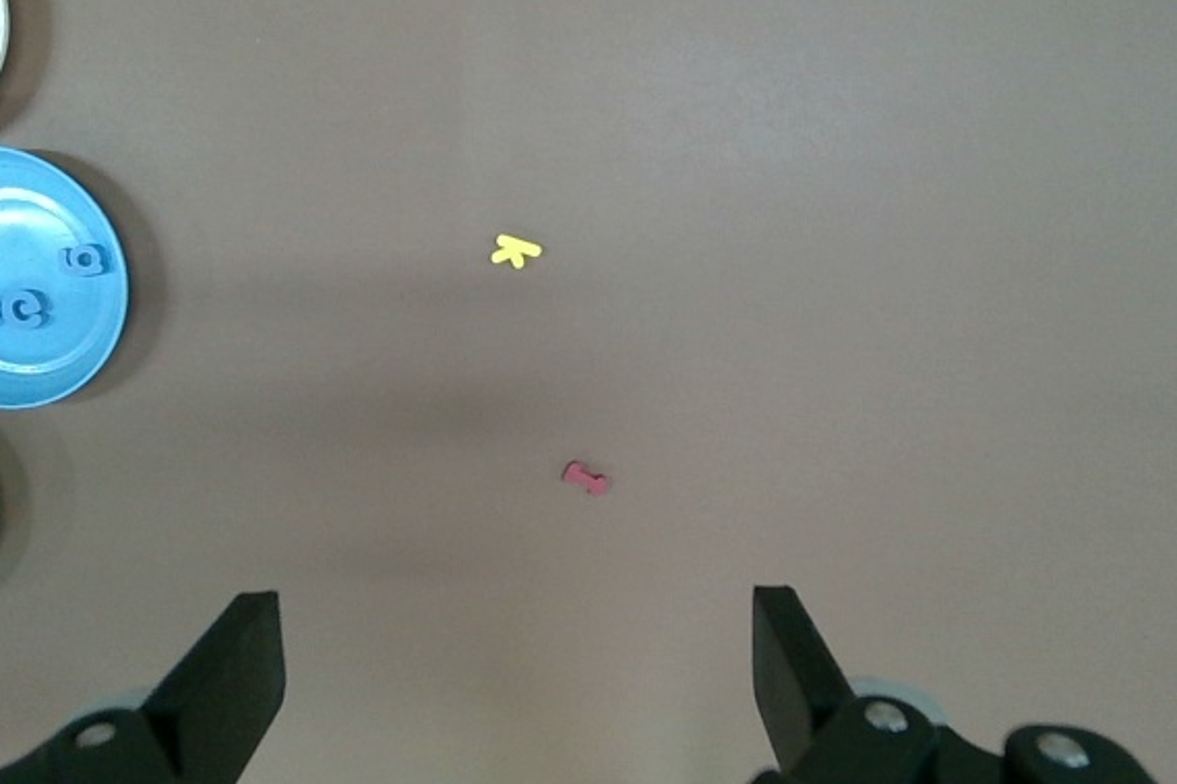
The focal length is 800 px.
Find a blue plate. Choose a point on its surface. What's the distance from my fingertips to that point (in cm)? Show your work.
Where the fingertips would meet: at (516, 603), depth ≈ 16.4 cm
Blue plate: at (15, 272), depth ≈ 61.2 cm
Ahead = object depth - fingertip depth = 61.2 - 16.4 = 44.8 cm
Right of the fingertips ≈ -41.6 cm
Down from the fingertips ≈ -9.0 cm
Distance = sqrt(ahead^2 + right^2 + down^2) = sqrt(44.8^2 + (-41.6)^2 + (-9.0)^2) = 61.8 cm
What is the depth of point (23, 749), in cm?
68.8
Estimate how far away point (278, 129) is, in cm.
59.2
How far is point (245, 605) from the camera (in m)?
0.139
